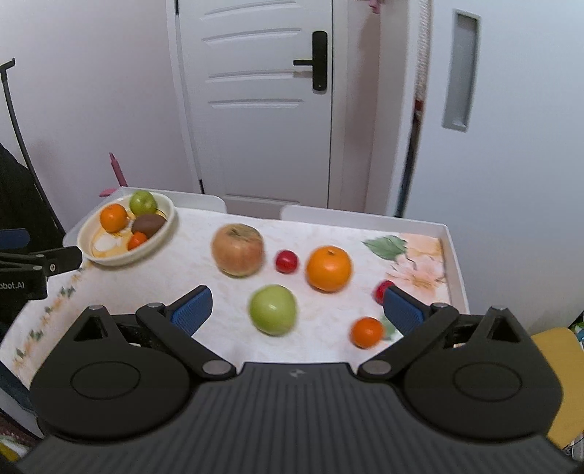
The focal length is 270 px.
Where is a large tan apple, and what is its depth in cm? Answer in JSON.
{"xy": [238, 249], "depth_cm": 33.4}
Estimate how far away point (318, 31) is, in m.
0.919
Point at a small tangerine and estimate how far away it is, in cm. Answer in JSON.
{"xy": [367, 332], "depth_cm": 26.6}
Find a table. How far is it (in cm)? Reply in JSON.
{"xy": [453, 255], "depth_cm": 33.7}
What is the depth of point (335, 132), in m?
1.196
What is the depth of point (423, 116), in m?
0.370
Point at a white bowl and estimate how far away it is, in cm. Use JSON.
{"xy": [166, 226], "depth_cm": 40.8}
